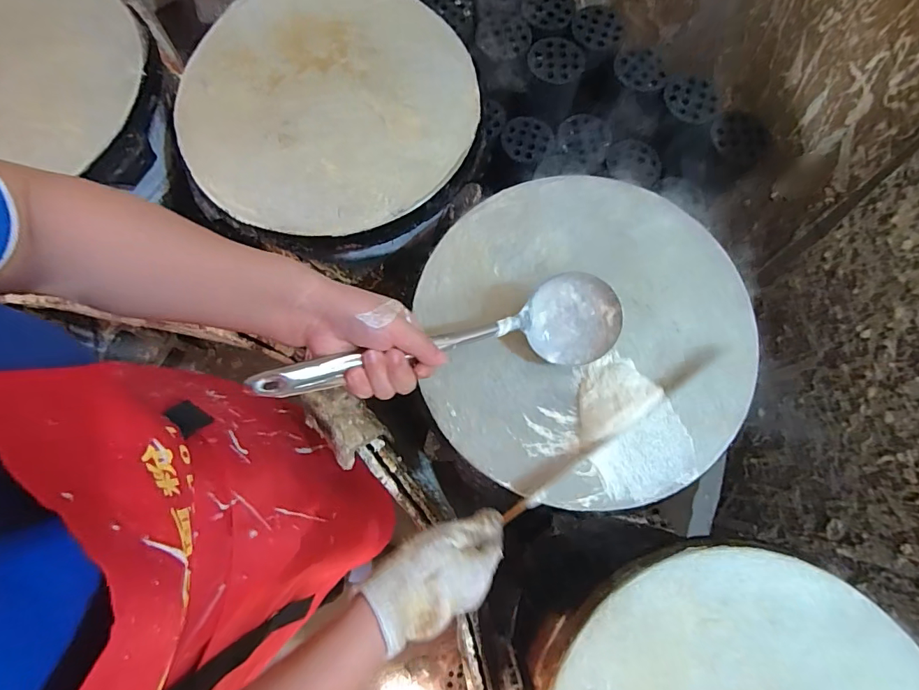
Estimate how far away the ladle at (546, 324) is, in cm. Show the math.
Edges: (260, 395), (604, 282)
Real span: about 31.8 cm
Span in the image = sqrt((604 - 260)^2 + (395 - 282)^2) = 362 px
Focal length: about 460 px
Distance = focal length * real span / span in the image = 460 * 31.8 / 362 = 40.4 cm
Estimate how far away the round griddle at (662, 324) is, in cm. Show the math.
Edges: (419, 322), (757, 324)
Real span: about 37.4 cm
Span in the image = sqrt((757 - 419)^2 + (324 - 322)^2) = 338 px
Distance = focal length * real span / span in the image = 460 * 37.4 / 338 = 50.9 cm
